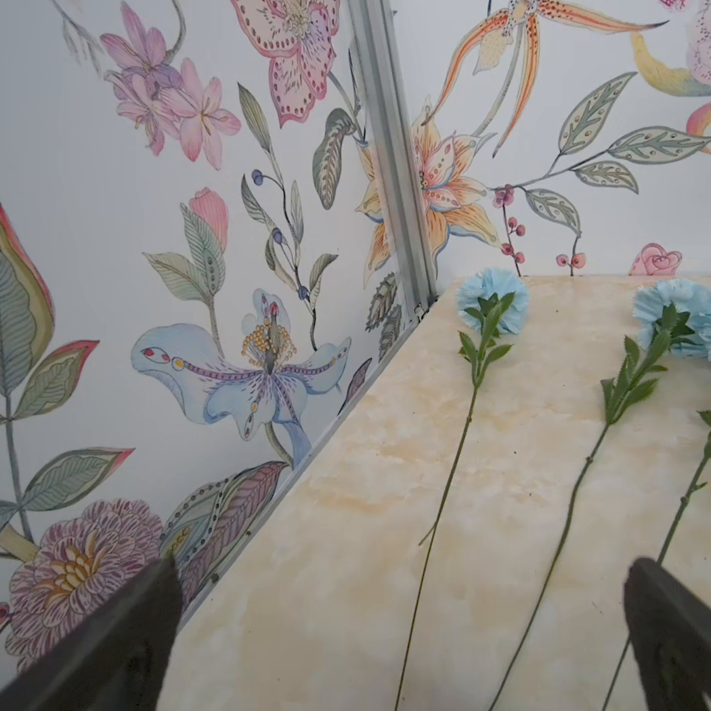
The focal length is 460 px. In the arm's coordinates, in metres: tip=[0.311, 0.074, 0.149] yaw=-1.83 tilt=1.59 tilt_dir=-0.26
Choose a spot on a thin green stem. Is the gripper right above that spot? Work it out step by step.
Thin green stem: pixel (416, 605)
Going straight down, the gripper lands: below the image
Error right in the image ~ -0.020 m
Error up in the image ~ 0.093 m
Image right, in the arm's axes = (cos(yaw), sin(yaw)) = (cos(-1.83), sin(-1.83)) = (-0.256, -0.967)
Image up, in the arm's axes = (-sin(yaw), cos(yaw)) = (0.967, -0.256)
Move = error right * image right + error up * image up = -0.020 * (-0.256, -0.967) + 0.093 * (0.967, -0.256) = (0.095, -0.004) m
Goal = tip + move = (0.311, 0.074) + (0.095, -0.004) = (0.406, 0.070) m
Distance to move = sqrt(0.095**2 + (-0.004)**2) = 0.095 m
Lined up (within 0.02 m)? 0.095 >= 0.02, so no
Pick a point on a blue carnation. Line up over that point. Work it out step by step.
Blue carnation: pixel (498, 281)
Going straight down, the gripper lands: below the image
Error right in the image ~ 0.076 m
Error up in the image ~ 0.353 m
Image right, in the arm's axes = (cos(yaw), sin(yaw)) = (cos(-1.83), sin(-1.83)) = (-0.256, -0.967)
Image up, in the arm's axes = (-sin(yaw), cos(yaw)) = (0.967, -0.256)
Move = error right * image right + error up * image up = 0.076 * (-0.256, -0.967) + 0.353 * (0.967, -0.256) = (0.322, -0.164) m
Goal = tip + move = (0.311, 0.074) + (0.322, -0.164) = (0.633, -0.090) m
Distance to move = sqrt(0.322**2 + (-0.164)**2) = 0.361 m
Lined up to begin with (within 0.02 m)? 0.361 >= 0.02, so no
